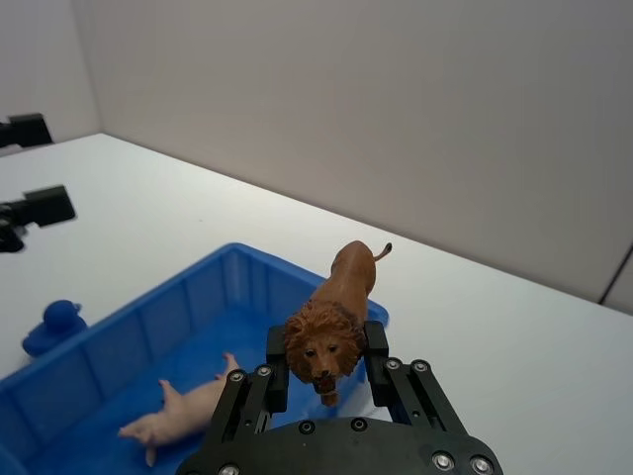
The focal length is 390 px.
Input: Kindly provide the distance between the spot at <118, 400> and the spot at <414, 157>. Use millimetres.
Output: 416 mm
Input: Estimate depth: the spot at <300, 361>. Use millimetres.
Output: 147 mm or so.
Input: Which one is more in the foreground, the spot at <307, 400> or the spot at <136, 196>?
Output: The spot at <307, 400> sits closer.
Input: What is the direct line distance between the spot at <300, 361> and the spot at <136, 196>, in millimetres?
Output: I get 552 mm.
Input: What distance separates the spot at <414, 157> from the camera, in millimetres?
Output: Estimated at 501 mm.
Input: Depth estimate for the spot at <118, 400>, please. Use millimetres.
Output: 310 mm from the camera.
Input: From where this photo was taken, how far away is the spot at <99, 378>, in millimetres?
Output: 296 mm, roughly.
